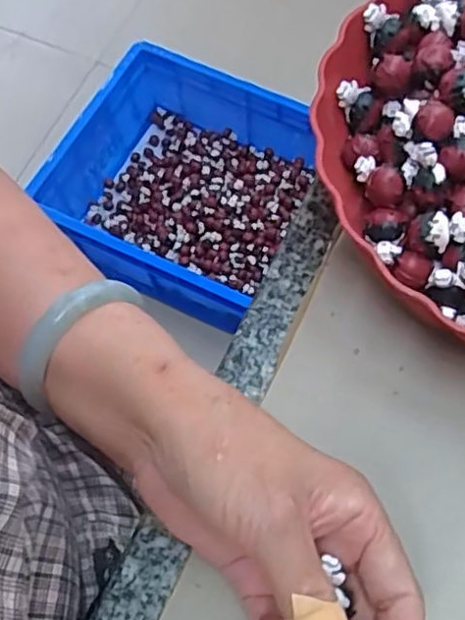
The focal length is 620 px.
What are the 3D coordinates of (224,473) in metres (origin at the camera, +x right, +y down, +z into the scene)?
(-0.003, 0.056, 0.208)

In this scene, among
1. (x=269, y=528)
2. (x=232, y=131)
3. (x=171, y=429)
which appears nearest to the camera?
(x=269, y=528)

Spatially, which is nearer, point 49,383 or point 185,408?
point 185,408

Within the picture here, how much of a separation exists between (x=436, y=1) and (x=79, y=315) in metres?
0.258

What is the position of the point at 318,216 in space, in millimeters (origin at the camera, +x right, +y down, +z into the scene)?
(49, -50, 357)

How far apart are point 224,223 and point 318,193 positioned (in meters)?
0.800

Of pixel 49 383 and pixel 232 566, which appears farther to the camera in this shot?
pixel 49 383

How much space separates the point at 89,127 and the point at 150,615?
1161mm

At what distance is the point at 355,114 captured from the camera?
13.47 inches

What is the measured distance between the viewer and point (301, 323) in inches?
12.67

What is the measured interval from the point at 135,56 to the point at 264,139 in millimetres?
276

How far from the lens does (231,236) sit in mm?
1148

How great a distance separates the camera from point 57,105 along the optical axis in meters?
1.536

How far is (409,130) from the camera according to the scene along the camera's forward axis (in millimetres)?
317

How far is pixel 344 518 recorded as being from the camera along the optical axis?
0.216 meters

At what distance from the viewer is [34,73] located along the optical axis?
154.6 centimetres

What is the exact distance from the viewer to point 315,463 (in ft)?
0.732

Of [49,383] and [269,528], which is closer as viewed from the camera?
[269,528]

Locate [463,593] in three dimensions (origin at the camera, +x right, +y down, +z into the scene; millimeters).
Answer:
(101, 124, 250)

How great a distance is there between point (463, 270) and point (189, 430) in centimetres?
15.9

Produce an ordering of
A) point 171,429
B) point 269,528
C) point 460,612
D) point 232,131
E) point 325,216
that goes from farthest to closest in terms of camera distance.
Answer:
1. point 232,131
2. point 325,216
3. point 460,612
4. point 171,429
5. point 269,528

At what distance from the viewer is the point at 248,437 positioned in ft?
0.709

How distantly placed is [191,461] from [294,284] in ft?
0.491
